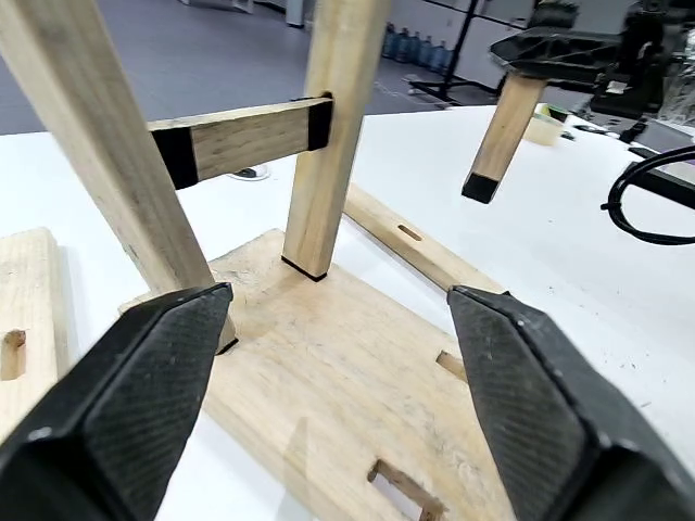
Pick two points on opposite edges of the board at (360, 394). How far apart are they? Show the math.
Real size: about 14.0 cm
Endpoints: (296, 497), (411, 313)
Size in the image = sqrt((411 - 296)^2 + (497 - 313)^2) = 217 px
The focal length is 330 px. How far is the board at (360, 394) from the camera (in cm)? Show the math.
Distance = focal length * real size / size in the image = 330 * 14.0 / 217 = 21.3 cm
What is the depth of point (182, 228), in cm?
13.6
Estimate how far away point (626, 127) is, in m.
0.208
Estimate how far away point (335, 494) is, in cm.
15.2
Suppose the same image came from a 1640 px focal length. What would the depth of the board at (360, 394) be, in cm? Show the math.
Distance = focal length * real size / size in the image = 1640 * 14.0 / 217 = 105.8 cm
